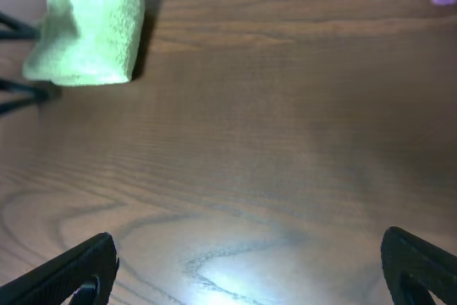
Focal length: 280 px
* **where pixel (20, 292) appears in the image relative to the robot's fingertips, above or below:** below
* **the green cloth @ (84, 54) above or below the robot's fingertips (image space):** above
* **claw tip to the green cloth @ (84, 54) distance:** 13 inches
